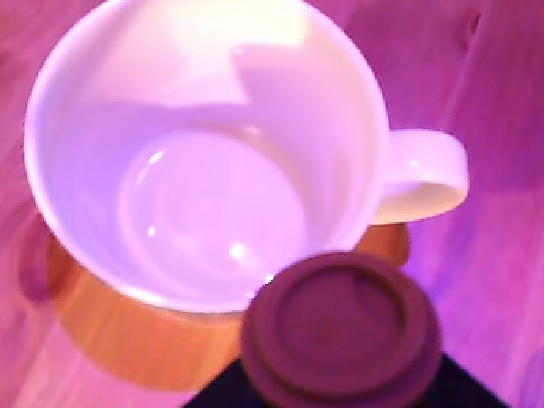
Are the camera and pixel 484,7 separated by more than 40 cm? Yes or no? No.
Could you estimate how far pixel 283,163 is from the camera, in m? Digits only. 0.230
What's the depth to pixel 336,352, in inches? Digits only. 3.5
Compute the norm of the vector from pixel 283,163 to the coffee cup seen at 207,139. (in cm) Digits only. 2.6
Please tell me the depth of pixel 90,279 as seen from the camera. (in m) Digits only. 0.227
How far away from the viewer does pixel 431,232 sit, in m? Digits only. 0.240
